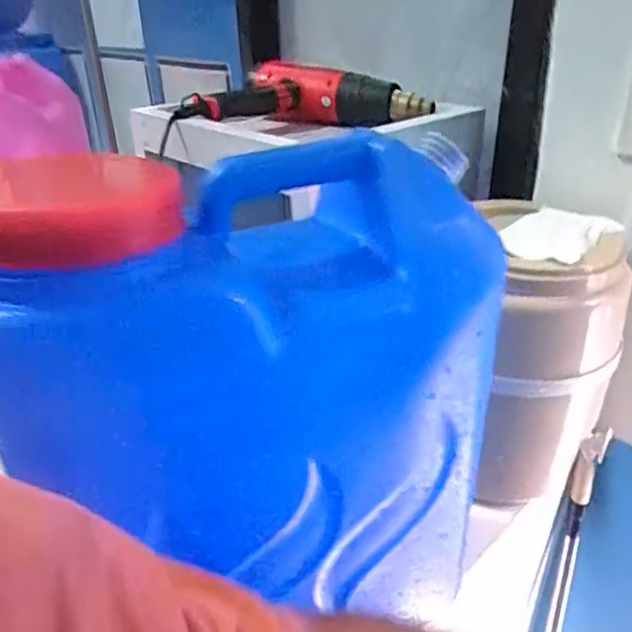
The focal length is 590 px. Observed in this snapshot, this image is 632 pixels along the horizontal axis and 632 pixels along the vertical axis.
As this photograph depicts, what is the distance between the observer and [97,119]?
1.64 m

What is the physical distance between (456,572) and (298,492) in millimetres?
215

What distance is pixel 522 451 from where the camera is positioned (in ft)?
2.03

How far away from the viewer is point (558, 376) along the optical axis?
1.844ft

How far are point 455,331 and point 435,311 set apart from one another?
0.02m

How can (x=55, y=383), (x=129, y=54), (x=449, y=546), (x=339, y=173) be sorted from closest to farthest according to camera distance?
(x=55, y=383) < (x=339, y=173) < (x=449, y=546) < (x=129, y=54)

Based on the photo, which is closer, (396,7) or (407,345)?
(407,345)

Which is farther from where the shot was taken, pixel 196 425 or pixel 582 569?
pixel 582 569

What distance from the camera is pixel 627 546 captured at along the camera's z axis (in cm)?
74.9

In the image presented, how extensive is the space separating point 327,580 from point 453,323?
19.2 cm

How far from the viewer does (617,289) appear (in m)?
0.56

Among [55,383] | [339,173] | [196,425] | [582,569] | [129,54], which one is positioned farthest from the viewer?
[129,54]

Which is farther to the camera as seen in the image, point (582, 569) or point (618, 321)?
point (582, 569)

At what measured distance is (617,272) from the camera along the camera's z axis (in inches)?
21.76

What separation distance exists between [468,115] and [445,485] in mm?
493

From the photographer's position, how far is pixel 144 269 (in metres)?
0.29

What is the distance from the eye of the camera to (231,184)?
35.8cm

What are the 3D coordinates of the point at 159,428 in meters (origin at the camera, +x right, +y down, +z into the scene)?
(-0.086, 0.062, 0.326)

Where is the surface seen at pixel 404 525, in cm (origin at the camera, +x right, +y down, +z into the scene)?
(6.3, 14.9, 42.3)

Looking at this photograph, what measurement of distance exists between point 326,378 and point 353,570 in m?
0.15

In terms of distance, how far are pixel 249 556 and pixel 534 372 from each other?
0.33m

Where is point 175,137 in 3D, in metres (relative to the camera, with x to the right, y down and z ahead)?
(-0.186, -0.235, 0.787)

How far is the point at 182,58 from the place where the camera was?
1096mm
